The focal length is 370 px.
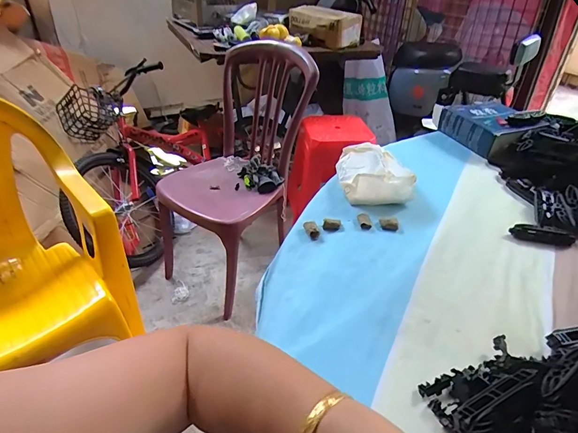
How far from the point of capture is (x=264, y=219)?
6.007 ft

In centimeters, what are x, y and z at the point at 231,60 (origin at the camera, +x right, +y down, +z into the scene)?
(-22.1, -59.4, 141.8)

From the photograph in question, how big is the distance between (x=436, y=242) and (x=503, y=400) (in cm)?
23.1

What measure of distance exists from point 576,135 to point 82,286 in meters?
1.166

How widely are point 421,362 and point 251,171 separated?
110.2 centimetres

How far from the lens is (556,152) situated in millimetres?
615

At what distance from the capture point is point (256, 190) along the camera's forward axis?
1.373 metres

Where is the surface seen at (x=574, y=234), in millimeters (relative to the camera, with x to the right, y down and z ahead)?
(390, 25, 507)

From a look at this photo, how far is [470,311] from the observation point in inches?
15.83

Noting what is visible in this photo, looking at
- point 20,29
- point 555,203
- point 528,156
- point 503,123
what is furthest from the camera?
point 20,29

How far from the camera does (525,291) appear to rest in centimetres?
42.7

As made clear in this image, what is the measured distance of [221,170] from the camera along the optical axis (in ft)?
4.807

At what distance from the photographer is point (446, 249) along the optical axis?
1.557 feet

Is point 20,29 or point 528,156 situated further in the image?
point 20,29

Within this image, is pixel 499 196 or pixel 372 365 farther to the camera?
pixel 499 196

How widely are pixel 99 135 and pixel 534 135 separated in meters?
1.781

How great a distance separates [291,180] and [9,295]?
3.750 ft

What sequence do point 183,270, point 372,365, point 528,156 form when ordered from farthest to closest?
point 183,270, point 528,156, point 372,365

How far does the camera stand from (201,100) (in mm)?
2539

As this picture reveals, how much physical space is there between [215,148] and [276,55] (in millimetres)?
1141

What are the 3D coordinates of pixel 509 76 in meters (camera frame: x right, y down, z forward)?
(1.192, -0.756, 2.009)

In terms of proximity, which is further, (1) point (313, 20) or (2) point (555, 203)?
(1) point (313, 20)

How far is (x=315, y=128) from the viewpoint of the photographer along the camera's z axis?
1.718m
